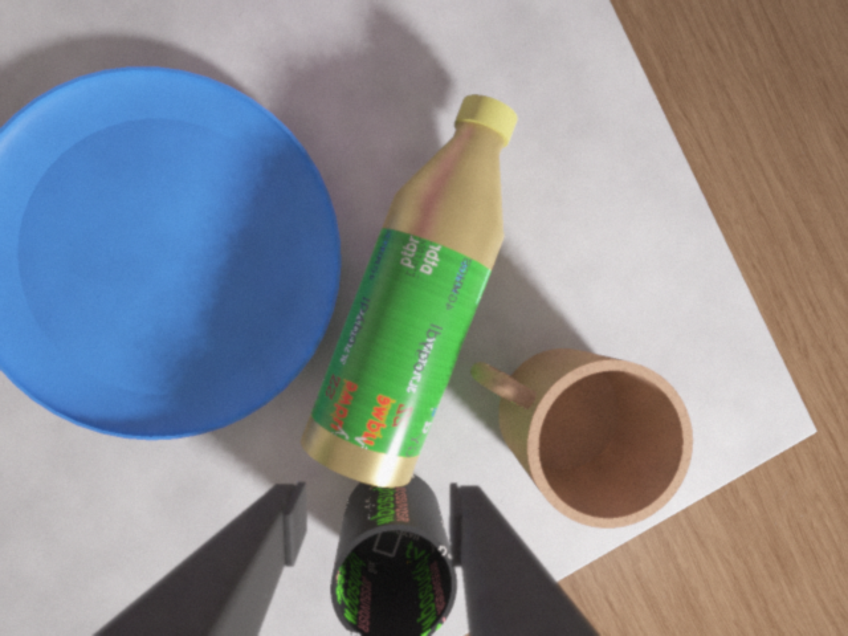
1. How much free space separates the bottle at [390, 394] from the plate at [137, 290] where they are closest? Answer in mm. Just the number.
11
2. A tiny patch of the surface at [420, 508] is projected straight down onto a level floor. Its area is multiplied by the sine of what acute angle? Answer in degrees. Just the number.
0
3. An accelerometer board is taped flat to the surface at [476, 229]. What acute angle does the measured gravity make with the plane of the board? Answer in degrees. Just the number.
65
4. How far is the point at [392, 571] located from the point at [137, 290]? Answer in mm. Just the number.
210
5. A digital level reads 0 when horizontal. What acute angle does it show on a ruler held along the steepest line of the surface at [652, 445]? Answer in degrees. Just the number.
89
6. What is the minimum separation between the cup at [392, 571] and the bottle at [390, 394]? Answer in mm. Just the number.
7
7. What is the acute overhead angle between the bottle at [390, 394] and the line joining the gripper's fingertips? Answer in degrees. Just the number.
69
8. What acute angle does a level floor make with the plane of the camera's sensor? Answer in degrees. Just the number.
5
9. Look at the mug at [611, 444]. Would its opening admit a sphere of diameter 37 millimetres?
Yes
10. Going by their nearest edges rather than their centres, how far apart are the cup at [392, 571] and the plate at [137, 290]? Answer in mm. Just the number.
69
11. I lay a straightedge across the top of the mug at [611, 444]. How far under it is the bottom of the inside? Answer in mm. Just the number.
63
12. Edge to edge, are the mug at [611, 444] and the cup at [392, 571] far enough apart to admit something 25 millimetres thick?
Yes
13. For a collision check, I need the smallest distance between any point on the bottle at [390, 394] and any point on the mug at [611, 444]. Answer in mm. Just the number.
9
